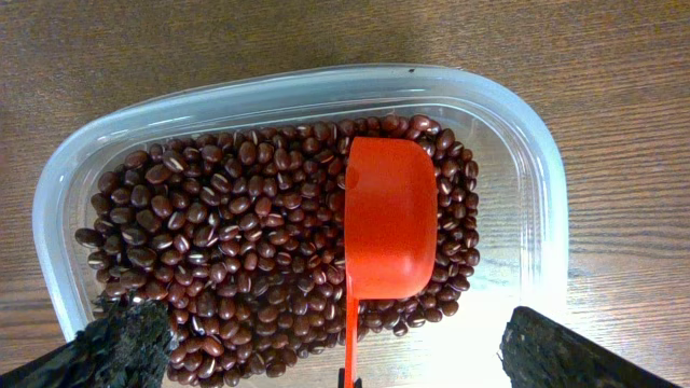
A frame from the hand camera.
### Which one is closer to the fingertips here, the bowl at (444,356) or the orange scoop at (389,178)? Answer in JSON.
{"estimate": "orange scoop"}

